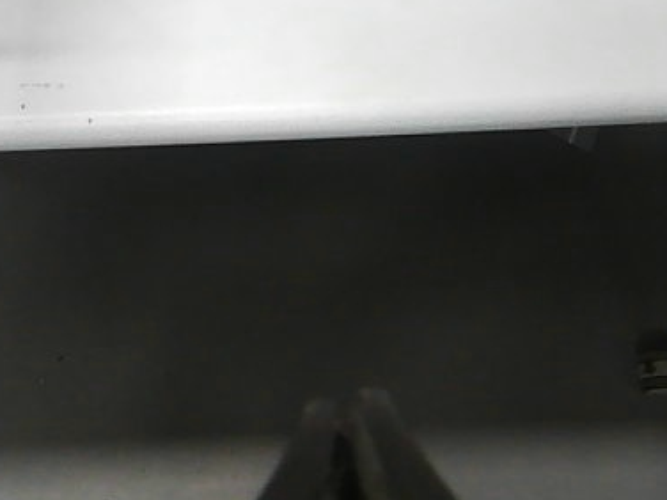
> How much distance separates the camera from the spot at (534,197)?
1093 mm
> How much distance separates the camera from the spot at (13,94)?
405 mm
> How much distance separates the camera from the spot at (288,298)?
1087 mm
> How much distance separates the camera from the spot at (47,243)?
1137 mm
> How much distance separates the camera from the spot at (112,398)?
1084 mm
